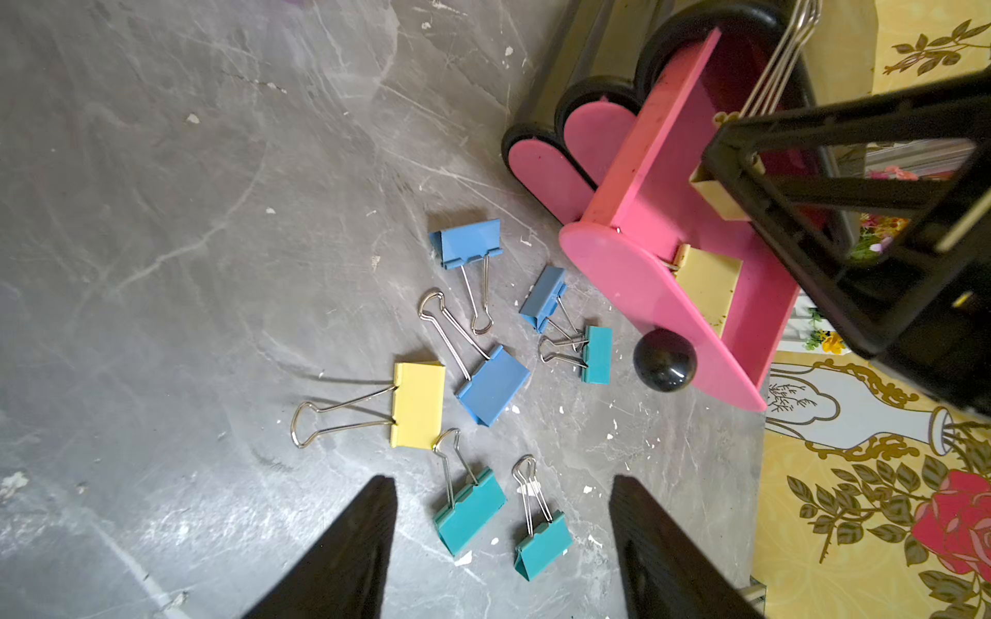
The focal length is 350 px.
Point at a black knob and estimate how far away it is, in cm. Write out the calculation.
Pixel: (666, 362)
Opposite edges: (651, 388), (678, 334)
Span in pixels = √((678 − 651)² + (388 − 334)²) = 60 px
True span ≈ 2.9 cm
Depth = focal length × true span / span in pixels = 350 × 2.9 / 60 = 16.9 cm
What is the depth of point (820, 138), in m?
0.106
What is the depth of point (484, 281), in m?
0.271
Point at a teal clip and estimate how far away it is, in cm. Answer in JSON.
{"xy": [473, 506], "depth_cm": 24.5}
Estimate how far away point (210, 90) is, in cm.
17.6
